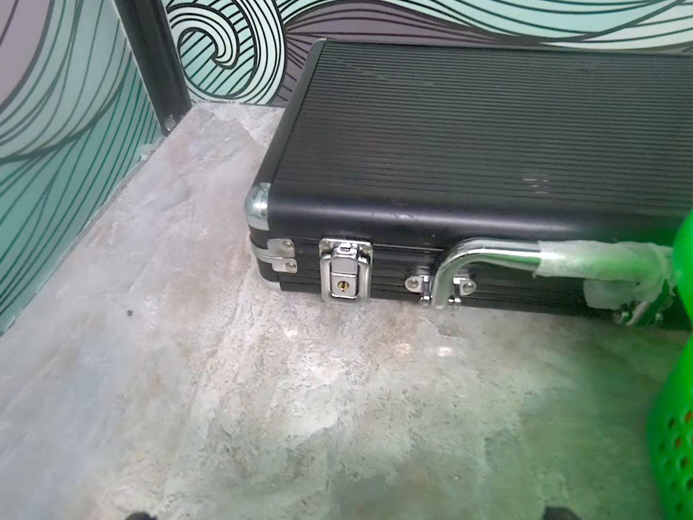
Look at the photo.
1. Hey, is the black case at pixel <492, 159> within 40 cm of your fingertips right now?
Yes
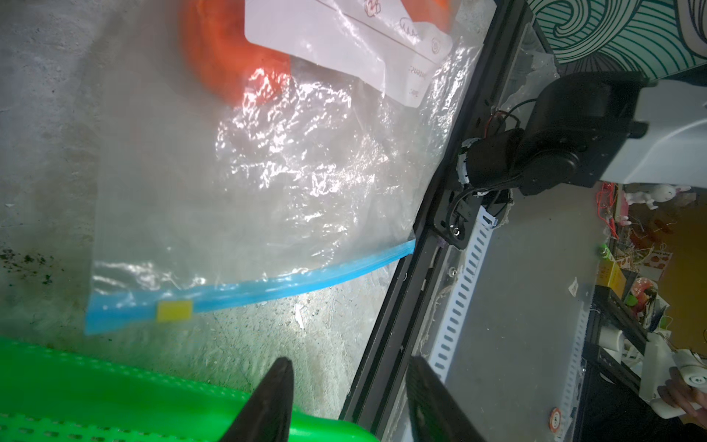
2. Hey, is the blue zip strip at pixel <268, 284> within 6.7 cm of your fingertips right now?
No
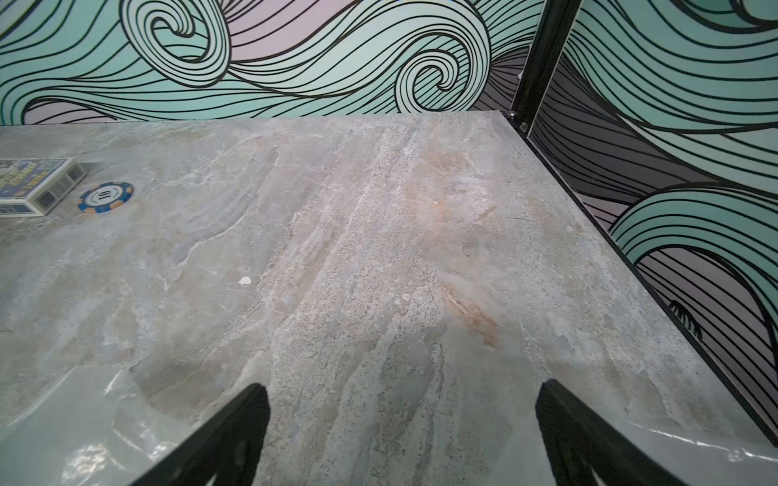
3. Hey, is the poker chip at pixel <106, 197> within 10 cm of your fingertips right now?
No
